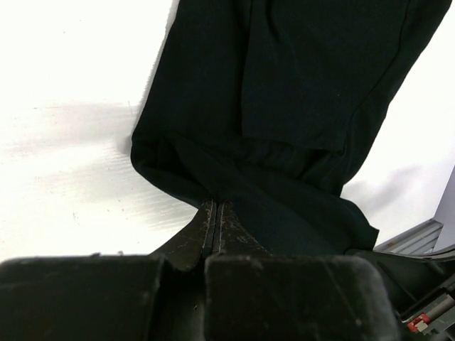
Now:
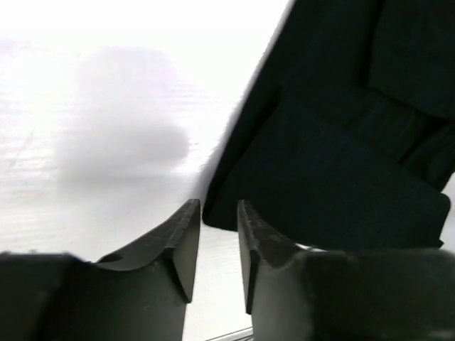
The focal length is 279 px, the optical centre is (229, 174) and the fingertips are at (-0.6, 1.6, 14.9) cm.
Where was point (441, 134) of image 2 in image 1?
[324, 160]
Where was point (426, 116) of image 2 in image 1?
[307, 148]
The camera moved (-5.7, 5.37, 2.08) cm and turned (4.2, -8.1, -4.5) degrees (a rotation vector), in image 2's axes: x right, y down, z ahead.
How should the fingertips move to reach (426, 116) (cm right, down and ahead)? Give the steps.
Same point in image 1: (307, 148)
Lens distortion: small
With the camera's turn undone = (307, 148) rotated by (-4.2, 8.1, 4.5) degrees = (352, 176)
Shift in x = 352 − 426 = -74 px
Pixels from centre = 352 − 229 = 123 px
Depth = (focal length × move right − pixels from centre × move ahead) / shift = (279 × (-5.7) − 123 × 2.08) / (-74) = (-1590.3 − 255.84) / (-74) = -1846.14 / (-74) = 24.9 cm
Right of the camera ≈ 17.8 cm
Down from the camera ≈ -5.2 cm
Offset = (right, down, depth) − fingertips = (17.8, -5.2, 24.9) − (-0.6, 1.6, 14.9) = (18.4, -6.8, 10.0) cm
Between the fingers? no
